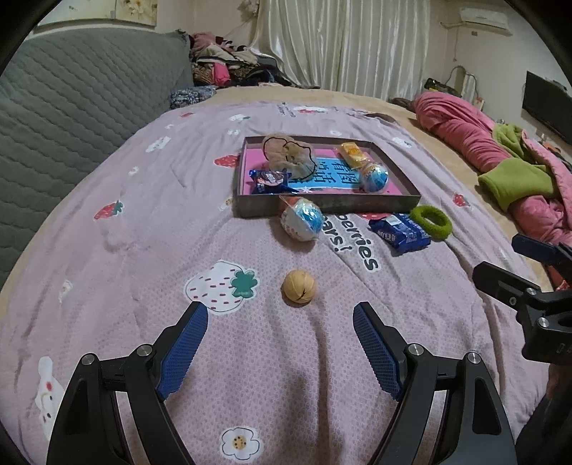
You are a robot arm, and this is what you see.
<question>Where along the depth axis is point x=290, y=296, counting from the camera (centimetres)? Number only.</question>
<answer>20.8</answer>
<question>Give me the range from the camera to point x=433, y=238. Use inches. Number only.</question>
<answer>11.0</answer>
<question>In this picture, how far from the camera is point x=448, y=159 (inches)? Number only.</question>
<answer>22.3</answer>
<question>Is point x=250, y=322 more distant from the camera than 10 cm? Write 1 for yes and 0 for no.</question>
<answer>1</answer>
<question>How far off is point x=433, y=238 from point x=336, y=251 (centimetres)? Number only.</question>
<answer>16.6</answer>
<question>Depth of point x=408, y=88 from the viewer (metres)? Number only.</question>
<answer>2.105</answer>
